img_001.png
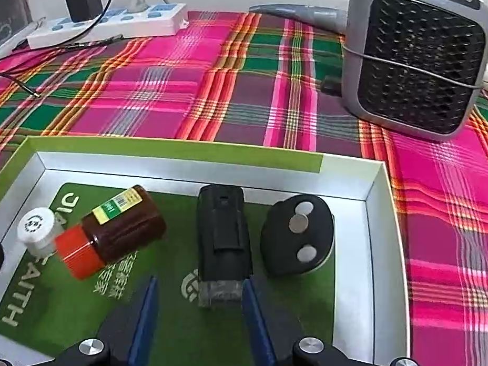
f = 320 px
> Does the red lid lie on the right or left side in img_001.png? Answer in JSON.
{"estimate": "left"}
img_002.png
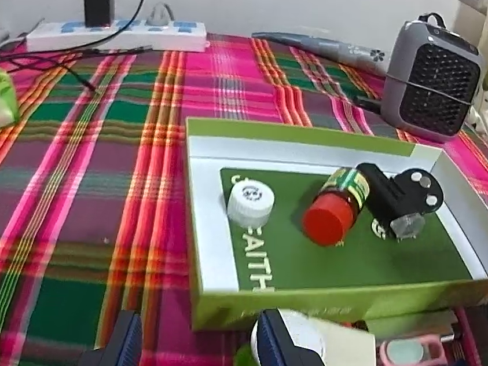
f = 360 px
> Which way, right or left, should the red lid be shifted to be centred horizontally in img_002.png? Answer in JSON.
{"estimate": "left"}
